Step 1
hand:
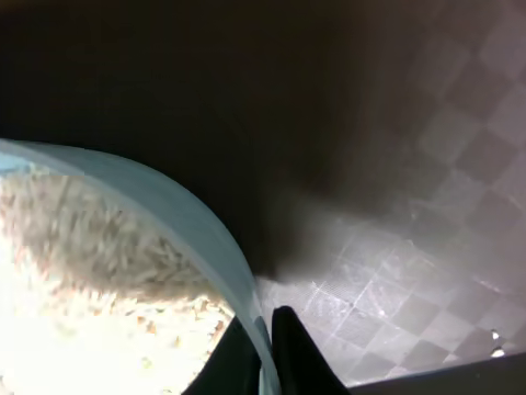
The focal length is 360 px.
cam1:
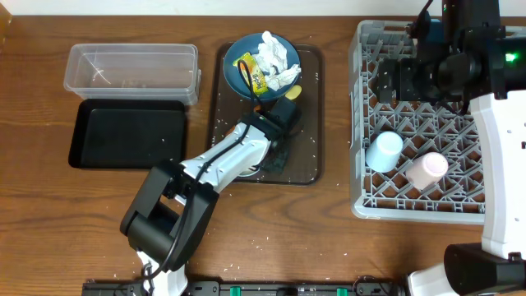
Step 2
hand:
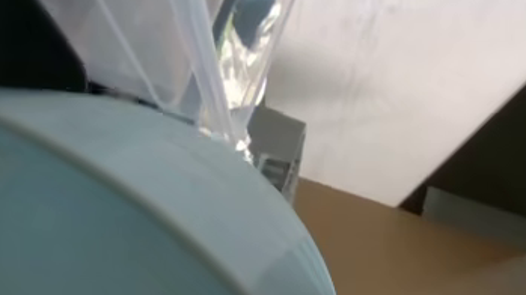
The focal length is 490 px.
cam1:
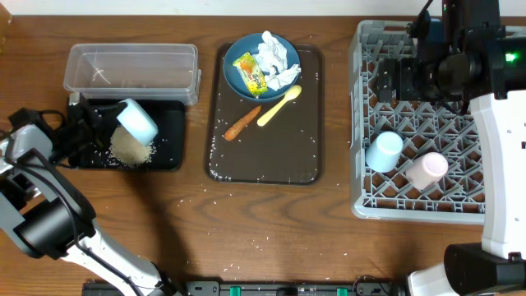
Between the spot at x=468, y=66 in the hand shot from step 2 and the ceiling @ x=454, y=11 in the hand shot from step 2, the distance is 10.8 centimeters.
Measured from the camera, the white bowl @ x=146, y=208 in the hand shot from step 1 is 7.3 centimeters away.
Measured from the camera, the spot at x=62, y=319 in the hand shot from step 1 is 10.5 centimeters away.
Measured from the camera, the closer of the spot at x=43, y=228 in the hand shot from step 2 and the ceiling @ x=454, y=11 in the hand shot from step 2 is the spot at x=43, y=228 in the hand shot from step 2.
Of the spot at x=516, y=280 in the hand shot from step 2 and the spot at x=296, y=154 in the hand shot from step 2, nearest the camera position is the spot at x=296, y=154 in the hand shot from step 2.
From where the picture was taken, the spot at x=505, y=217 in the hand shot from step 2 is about 131.4 centimeters away.
